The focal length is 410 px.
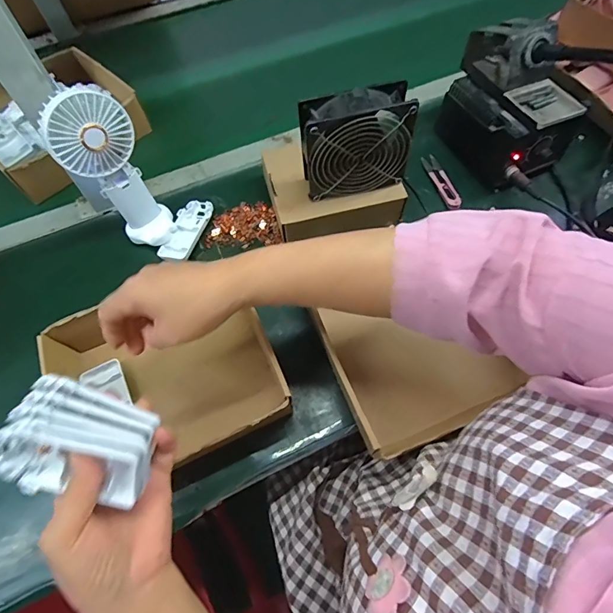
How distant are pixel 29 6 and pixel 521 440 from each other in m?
0.96

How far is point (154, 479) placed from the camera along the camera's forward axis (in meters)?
0.32

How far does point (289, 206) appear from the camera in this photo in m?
0.51

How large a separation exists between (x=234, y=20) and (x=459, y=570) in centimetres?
91.2

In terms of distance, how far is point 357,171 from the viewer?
47.4 centimetres

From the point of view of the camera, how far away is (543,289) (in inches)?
10.59

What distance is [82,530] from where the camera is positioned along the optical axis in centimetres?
27.2

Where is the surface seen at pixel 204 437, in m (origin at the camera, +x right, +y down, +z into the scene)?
(-0.110, 0.140, 0.444)

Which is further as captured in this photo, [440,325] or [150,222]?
[150,222]

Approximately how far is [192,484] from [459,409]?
0.946 feet

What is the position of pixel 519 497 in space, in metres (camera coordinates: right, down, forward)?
(0.112, 0.100, 0.220)

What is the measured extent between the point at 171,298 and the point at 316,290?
11.1 centimetres

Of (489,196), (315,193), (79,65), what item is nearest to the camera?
(315,193)

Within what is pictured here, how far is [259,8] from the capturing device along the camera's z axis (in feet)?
2.55

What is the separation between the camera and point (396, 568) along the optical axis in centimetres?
25.9

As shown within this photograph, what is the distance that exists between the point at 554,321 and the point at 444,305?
7.1cm

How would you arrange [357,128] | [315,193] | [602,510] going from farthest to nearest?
[315,193] → [357,128] → [602,510]

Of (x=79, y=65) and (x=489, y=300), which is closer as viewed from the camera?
(x=489, y=300)

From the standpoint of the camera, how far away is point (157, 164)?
710 millimetres

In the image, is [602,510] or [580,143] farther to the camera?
[580,143]

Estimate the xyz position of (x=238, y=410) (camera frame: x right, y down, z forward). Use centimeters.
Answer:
(-7.6, 11.7, 46.3)

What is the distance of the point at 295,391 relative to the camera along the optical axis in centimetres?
45.8

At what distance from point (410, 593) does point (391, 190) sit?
40.9 centimetres
